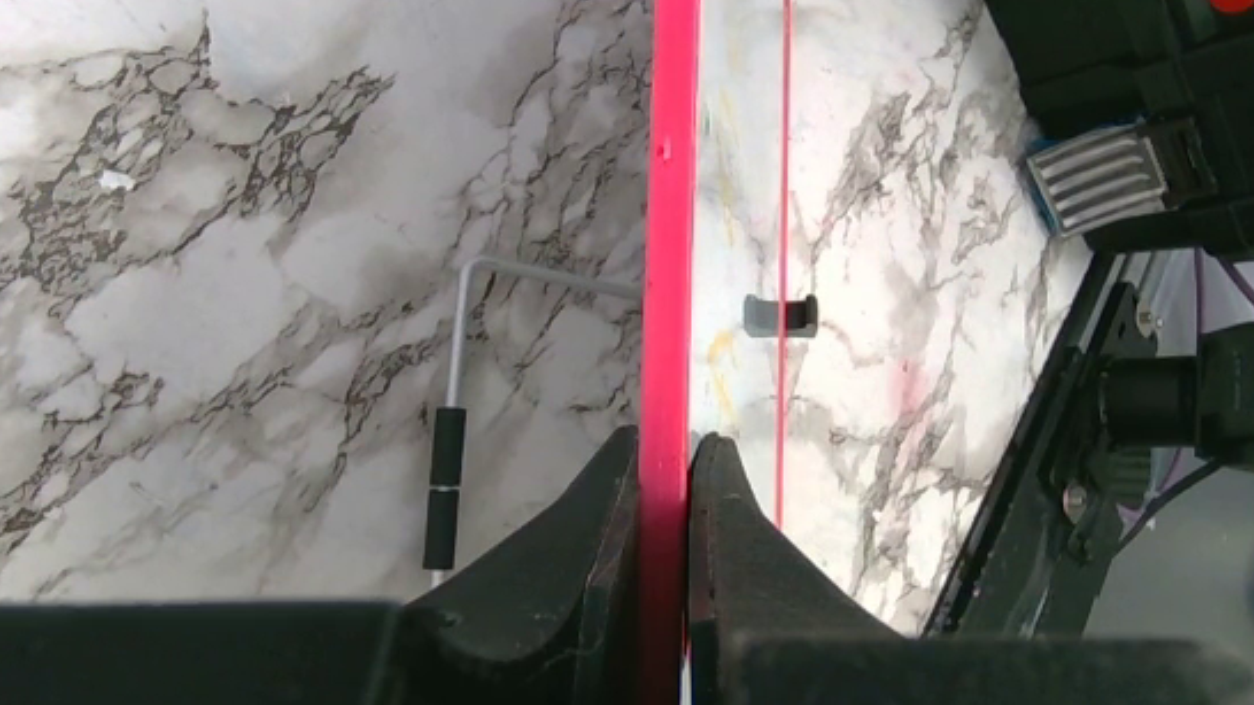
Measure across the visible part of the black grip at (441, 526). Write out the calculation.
Physical size ≈ 2.6 cm
Edges: (438, 569), (444, 489)
Apparent size = √((444 - 438)² + (569 - 489)²) = 80 px
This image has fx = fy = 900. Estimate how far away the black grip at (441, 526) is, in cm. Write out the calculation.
Distance = focal length × physical size / apparent size = 900 × 2.6 / 80 = 29.2 cm
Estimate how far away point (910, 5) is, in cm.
51.7
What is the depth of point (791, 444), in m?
0.425
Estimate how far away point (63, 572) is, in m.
0.234
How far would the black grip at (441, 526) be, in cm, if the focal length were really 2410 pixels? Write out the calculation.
Distance = focal length × physical size / apparent size = 2410 × 2.6 / 80 = 78.3 cm
